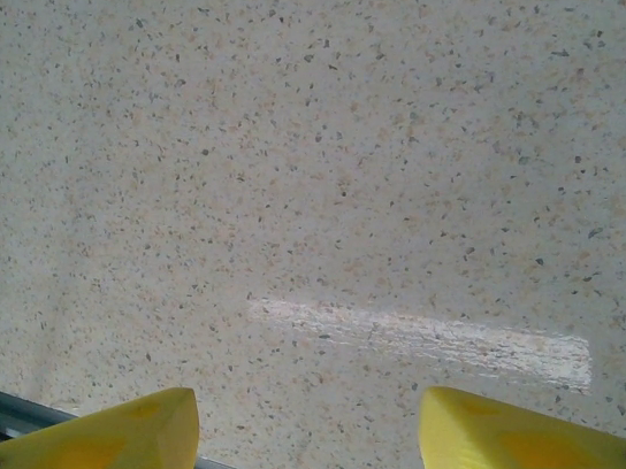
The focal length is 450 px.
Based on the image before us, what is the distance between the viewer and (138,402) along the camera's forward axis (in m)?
0.081

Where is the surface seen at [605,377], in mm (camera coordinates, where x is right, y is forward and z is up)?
(114, 176, -56)

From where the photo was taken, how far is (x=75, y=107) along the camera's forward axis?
25.9 cm

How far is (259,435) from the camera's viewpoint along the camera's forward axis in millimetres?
255

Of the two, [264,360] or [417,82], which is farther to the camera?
[264,360]

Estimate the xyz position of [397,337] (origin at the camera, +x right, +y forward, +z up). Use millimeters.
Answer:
(39, 208, -48)

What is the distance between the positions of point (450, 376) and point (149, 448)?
0.164 m

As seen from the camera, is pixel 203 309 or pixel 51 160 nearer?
pixel 203 309

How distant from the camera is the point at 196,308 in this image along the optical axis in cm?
25.4

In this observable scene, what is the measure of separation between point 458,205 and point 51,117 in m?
0.241

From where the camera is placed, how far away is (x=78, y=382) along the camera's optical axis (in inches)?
12.34

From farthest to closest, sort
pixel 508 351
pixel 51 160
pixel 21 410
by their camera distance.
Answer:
pixel 21 410, pixel 51 160, pixel 508 351

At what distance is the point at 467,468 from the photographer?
0.222 feet

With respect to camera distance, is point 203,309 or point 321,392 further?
point 203,309

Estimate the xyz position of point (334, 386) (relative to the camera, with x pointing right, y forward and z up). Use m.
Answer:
(0.011, 0.227, -0.077)

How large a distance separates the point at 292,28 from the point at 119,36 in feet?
0.336

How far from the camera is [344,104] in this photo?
19.5cm

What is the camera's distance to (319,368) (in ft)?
0.751

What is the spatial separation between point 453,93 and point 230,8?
109mm

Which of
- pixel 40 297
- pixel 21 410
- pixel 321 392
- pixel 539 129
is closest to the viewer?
pixel 539 129

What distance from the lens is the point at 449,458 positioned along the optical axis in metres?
0.076

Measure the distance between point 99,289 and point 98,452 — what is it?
0.240 meters

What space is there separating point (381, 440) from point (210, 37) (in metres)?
0.214
